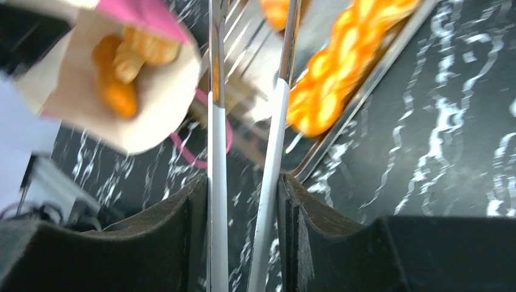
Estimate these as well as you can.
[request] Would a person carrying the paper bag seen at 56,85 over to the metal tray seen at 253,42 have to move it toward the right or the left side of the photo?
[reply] right
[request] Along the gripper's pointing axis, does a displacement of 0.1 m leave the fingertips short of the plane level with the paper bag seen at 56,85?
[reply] Yep
